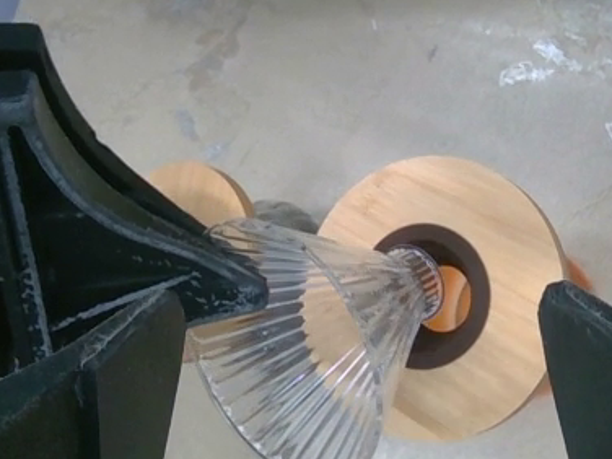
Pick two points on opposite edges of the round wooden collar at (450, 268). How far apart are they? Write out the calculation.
Physical size ~ 11.5 cm
Endpoints: (413, 158), (502, 421)
Size in the image = sqrt((502 - 413)**2 + (421 - 158)**2) = 278 px
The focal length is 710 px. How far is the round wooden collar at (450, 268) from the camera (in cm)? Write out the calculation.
Distance from the camera = focal length * physical size / size in the image = 710 * 11.5 / 278 = 29.4 cm
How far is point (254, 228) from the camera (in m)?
0.266
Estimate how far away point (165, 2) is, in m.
0.602
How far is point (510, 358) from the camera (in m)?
0.276
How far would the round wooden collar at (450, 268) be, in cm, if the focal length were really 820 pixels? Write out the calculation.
Distance from the camera = focal length * physical size / size in the image = 820 * 11.5 / 278 = 33.9 cm
